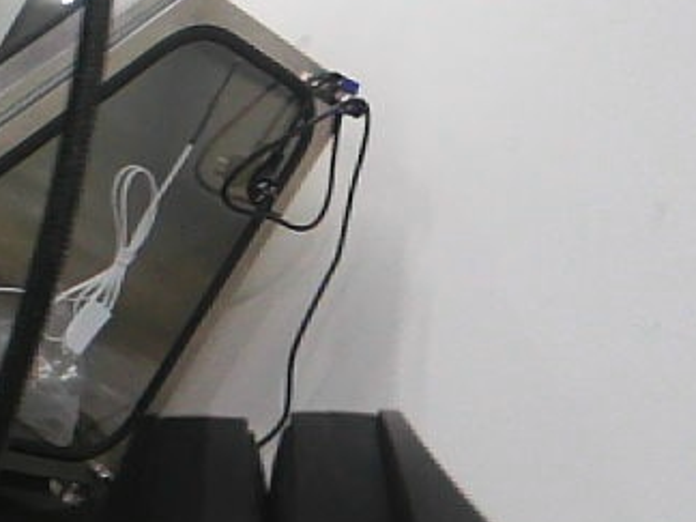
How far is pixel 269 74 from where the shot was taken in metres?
1.036

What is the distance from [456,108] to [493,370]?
0.288 m

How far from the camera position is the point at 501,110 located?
1.133m

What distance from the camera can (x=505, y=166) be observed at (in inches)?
43.63

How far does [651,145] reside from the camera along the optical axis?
1.031 metres

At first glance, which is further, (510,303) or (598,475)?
(510,303)

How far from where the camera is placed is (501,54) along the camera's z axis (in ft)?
3.796

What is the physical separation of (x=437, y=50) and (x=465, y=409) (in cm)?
40.5

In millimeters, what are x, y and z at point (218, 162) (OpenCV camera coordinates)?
(-131, -100, 1058)

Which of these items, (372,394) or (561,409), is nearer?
(561,409)

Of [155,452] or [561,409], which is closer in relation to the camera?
[155,452]

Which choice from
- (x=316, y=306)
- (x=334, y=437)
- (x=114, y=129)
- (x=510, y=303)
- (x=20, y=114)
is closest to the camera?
(x=334, y=437)

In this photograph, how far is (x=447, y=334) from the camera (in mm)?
1129

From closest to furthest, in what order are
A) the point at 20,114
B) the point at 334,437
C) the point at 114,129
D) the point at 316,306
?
1. the point at 334,437
2. the point at 20,114
3. the point at 114,129
4. the point at 316,306

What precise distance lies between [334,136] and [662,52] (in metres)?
0.336

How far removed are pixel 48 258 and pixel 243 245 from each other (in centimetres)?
79.3

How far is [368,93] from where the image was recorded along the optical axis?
4.067 ft

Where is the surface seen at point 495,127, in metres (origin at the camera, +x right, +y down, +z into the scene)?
(0.155, -0.141, 1.128)

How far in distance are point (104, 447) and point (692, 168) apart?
0.651 m

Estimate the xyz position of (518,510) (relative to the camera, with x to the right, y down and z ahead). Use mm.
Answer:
(160, 235, 1033)

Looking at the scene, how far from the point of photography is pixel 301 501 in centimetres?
9.8

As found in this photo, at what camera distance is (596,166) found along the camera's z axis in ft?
3.463

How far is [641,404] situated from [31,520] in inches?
25.36
